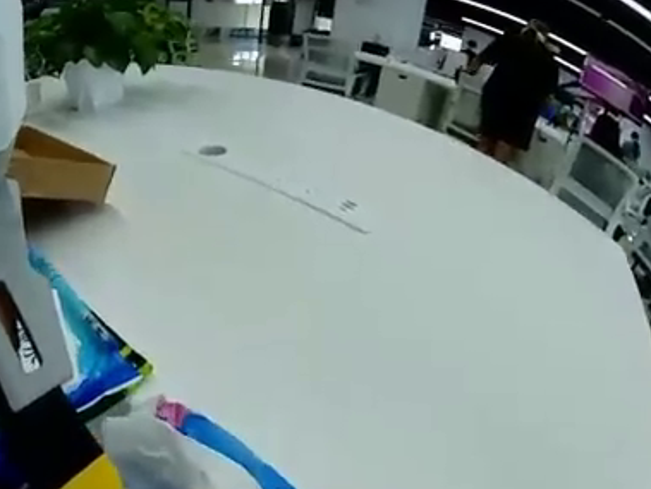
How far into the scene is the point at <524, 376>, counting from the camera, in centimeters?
Close to 25.8 cm.
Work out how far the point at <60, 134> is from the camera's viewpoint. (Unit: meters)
It's about 0.521 m away.
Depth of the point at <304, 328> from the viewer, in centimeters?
The point at <304, 328> sits about 24.9 cm away.
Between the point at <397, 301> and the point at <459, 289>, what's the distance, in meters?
Around 0.078 m.
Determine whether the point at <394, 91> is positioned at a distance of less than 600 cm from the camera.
yep
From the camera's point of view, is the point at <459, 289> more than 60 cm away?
nope
